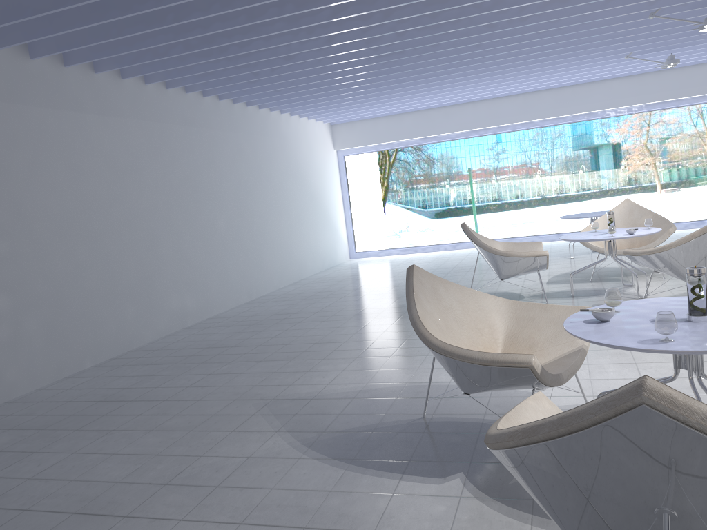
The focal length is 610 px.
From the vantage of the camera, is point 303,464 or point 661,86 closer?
point 303,464

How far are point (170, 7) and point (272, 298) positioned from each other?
13.2 feet

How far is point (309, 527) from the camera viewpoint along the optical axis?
211 cm

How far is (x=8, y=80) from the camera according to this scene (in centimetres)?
449

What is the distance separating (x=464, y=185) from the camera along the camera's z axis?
1214 cm

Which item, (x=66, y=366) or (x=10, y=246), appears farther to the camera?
(x=66, y=366)

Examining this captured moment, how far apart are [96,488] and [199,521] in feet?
2.22

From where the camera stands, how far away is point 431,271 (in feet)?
27.2

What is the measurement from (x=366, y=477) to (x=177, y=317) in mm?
4194

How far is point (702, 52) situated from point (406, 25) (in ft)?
17.1

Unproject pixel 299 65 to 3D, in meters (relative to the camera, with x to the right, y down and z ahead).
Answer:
(-0.55, -2.02, 6.22)

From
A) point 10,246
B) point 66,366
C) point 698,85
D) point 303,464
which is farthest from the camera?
point 698,85

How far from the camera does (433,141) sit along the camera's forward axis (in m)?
10.6

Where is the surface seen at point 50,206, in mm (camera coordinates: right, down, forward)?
(-2355, -454, 4762)

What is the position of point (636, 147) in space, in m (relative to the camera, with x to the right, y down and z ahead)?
(5.13, -2.13, 11.08)

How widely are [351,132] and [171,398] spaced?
25.6 feet

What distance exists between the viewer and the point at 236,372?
14.1ft

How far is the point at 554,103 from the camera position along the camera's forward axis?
977 centimetres

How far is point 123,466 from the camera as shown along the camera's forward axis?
284 centimetres

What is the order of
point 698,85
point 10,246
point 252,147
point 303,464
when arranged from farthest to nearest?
point 698,85
point 252,147
point 10,246
point 303,464

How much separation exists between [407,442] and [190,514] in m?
0.97

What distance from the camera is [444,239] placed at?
12.4 metres

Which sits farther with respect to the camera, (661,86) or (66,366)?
(661,86)
